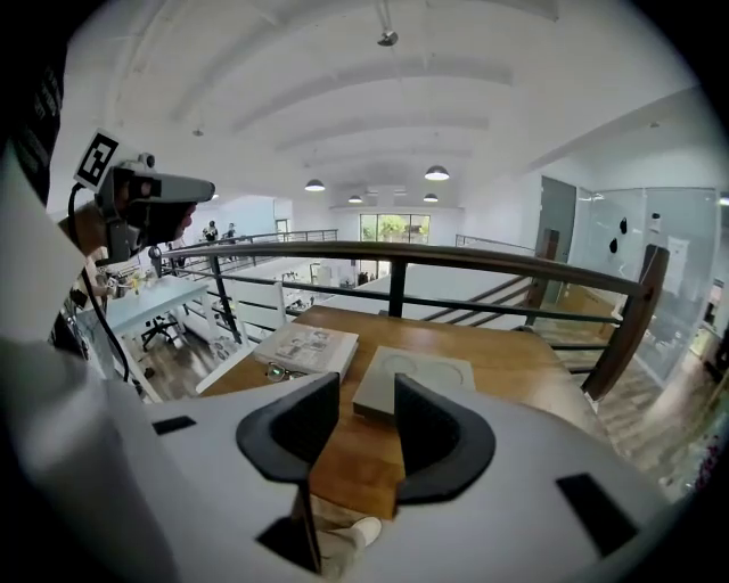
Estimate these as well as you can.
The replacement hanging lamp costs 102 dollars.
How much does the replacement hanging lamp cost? The replacement hanging lamp costs 102 dollars.
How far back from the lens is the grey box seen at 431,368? 0.377 m
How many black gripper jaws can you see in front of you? Two jaws
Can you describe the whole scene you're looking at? I'm on an upper level of a bright, white-walled space with a curved-looking ceiling and hanging lamps. In front of me is a brown table holding a book-like item and a pale flat box, with a dark railing behind it. Someone wearing a headset-like device is on the left, and there are glass panels on the right.
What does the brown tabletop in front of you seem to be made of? Wood
